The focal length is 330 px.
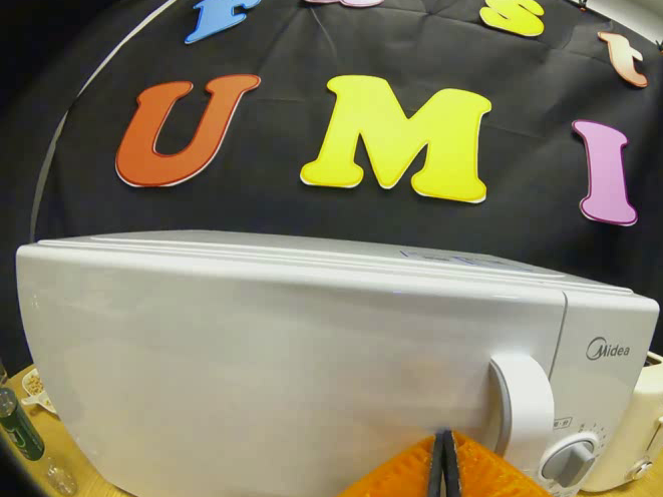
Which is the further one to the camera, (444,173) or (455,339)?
(444,173)

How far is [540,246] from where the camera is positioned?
51.2cm

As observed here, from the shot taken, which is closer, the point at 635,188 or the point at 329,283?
the point at 329,283

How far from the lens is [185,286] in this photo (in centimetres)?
12.1

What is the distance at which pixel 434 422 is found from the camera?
0.366 feet

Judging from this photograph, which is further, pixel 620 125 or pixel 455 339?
pixel 620 125

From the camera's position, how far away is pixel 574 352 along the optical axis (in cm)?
10.4

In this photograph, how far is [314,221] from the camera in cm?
58.0

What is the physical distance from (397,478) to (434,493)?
0.68 inches

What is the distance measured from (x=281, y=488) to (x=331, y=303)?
115 mm

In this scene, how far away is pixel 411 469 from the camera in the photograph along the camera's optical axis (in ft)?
0.291

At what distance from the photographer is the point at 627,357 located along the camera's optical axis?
0.099 metres

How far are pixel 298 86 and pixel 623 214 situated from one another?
76.4cm

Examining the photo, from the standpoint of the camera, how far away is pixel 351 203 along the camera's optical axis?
0.578 m

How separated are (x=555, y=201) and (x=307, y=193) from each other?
47.5 cm

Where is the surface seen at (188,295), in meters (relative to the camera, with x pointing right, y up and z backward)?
(-0.060, -0.018, -0.121)

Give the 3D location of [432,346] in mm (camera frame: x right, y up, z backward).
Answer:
(37, -42, -111)

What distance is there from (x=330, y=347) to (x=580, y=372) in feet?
0.379

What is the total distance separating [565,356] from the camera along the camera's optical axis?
104 millimetres

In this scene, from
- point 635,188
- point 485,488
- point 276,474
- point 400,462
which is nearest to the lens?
point 485,488

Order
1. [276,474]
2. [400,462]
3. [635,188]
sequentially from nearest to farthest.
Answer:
[400,462] → [276,474] → [635,188]

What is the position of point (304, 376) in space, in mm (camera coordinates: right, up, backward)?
(-13, -55, -116)

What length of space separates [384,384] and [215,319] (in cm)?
7.3
